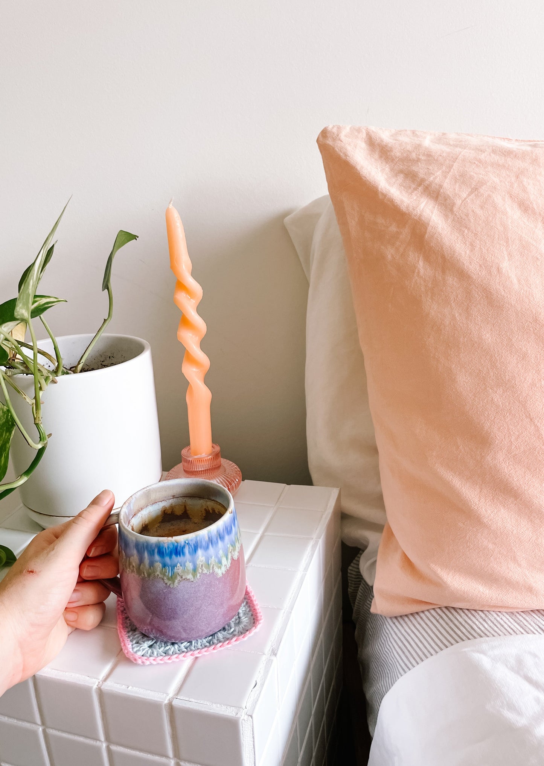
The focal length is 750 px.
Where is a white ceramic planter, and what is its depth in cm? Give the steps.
Position in the image: (91, 429)
Endpoints: (48, 525), (128, 335)
Span in pixels = √((128 - 48)² + (525 - 335)²) = 206 px
Actual span ≈ 16.4 cm
Depth = focal length · actual span / span in pixels = 750 · 16.4 / 206 = 59.7 cm
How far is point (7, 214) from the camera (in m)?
0.761
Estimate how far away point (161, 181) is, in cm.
72.2
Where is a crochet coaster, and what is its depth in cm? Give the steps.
Position in the image: (186, 649)
Endpoints: (122, 647), (262, 621)
Span in pixels = √((262 - 122)² + (647 - 621)²) = 142 px
Actual span ≈ 9.5 cm
Depth = focal length · actual span / span in pixels = 750 · 9.5 / 142 = 50.2 cm
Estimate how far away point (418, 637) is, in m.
0.560
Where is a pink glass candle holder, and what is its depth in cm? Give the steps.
Position in the image: (208, 469)
Endpoints: (174, 466), (241, 475)
Span in pixels = √((241 - 174)² + (475 - 466)²) = 68 px
Actual span ≈ 6.0 cm
Depth = focal length · actual span / span in pixels = 750 · 6.0 / 68 = 66.2 cm
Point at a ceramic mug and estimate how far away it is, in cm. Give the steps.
Position in the image: (179, 566)
Endpoints: (176, 479), (183, 639)
Span in pixels = √((183 - 176)² + (639 - 479)²) = 160 px
Actual span ≈ 10.4 cm
Depth = focal length · actual span / span in pixels = 750 · 10.4 / 160 = 48.8 cm
